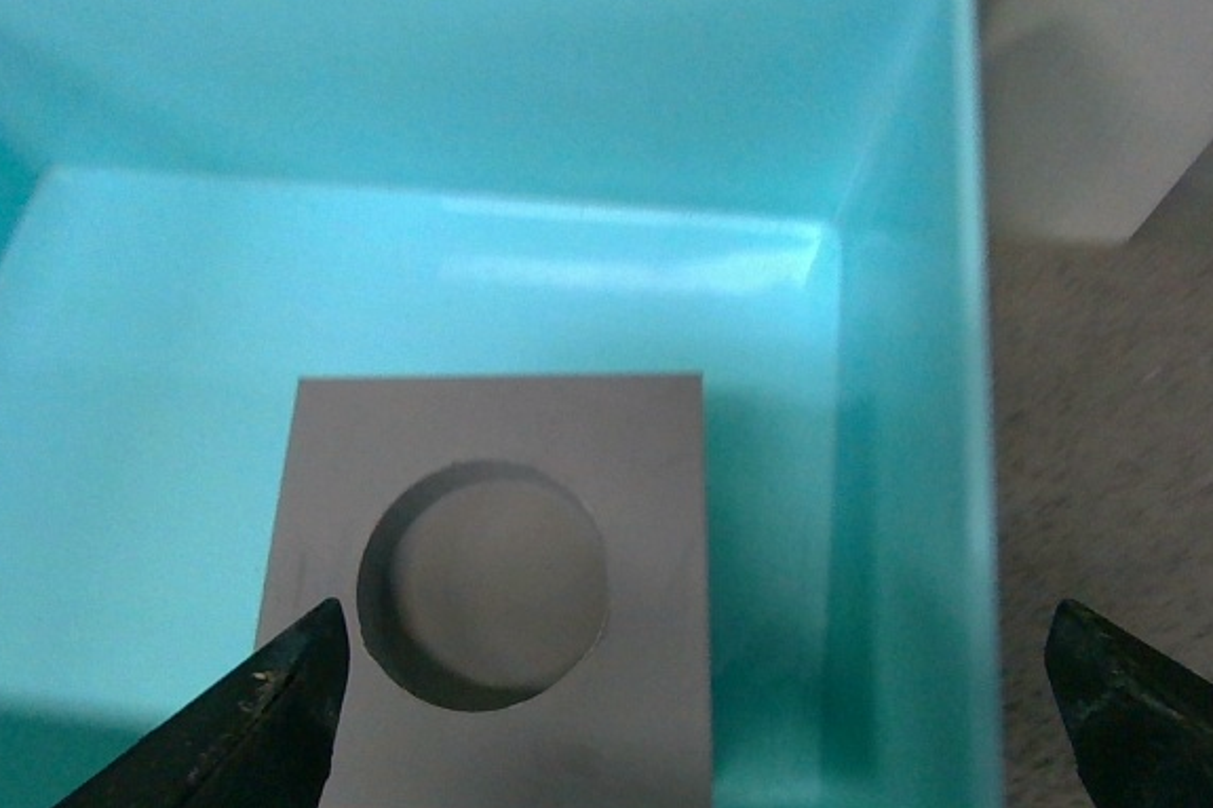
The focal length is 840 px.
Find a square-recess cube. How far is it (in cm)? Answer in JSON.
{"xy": [505, 534], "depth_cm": 18.0}
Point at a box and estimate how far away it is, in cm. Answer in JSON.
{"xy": [252, 155], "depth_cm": 29.1}
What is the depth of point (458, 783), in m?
0.15
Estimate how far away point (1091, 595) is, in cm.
23.8
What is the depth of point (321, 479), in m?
0.18
